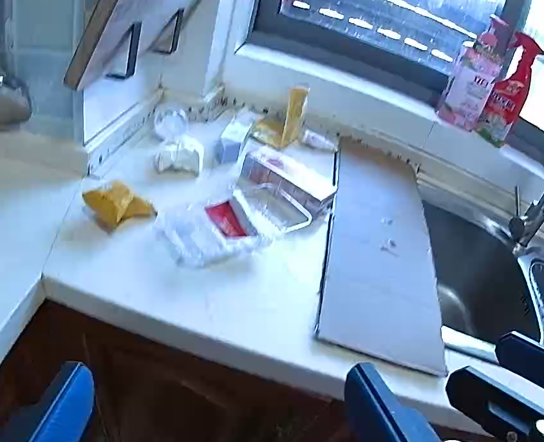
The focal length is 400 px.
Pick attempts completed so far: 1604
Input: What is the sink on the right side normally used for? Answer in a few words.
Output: Washing dishes and food
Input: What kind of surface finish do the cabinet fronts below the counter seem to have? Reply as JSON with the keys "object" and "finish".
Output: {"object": "cabinet fronts", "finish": "dark brown, wood-like"}
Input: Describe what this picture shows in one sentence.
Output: A gripper's view of a white kitchen counter with wrappers and clear plastic packaging on it, next to a flat grey board and a sink under a window.
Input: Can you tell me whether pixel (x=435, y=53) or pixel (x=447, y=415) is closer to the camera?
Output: Pixel (x=447, y=415)
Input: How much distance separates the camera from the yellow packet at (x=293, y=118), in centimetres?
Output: 68.0cm
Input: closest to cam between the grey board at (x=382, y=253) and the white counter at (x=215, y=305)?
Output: The white counter
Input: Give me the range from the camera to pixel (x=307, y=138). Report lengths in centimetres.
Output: 72.8cm
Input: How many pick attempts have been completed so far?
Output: So far, 1604 pick attempts have been completed.
